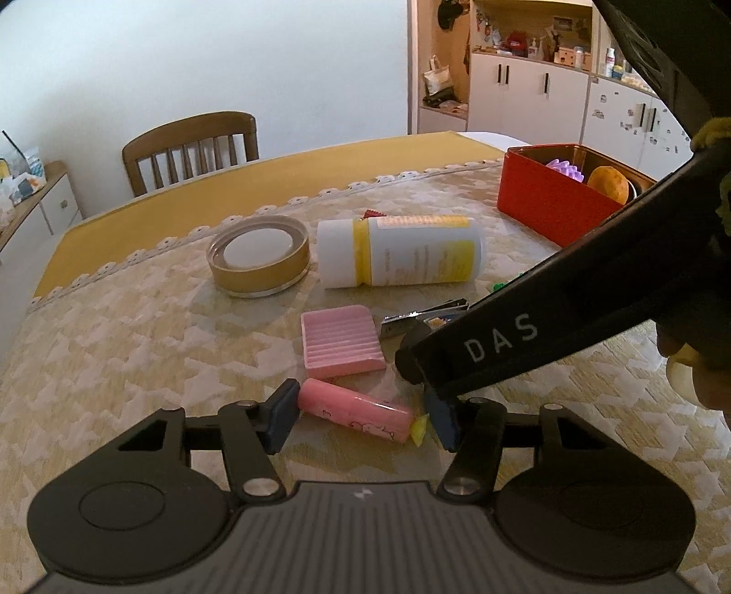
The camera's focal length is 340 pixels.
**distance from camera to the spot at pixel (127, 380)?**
0.17 meters

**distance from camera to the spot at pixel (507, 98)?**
1.90 meters

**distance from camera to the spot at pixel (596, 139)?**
1.48 meters

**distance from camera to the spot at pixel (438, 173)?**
0.39 meters

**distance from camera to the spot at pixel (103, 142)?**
0.74 meters

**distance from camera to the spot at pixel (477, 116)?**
2.22 meters

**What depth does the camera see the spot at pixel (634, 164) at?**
1.33 meters

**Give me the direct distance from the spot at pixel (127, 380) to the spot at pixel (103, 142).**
1.02 meters

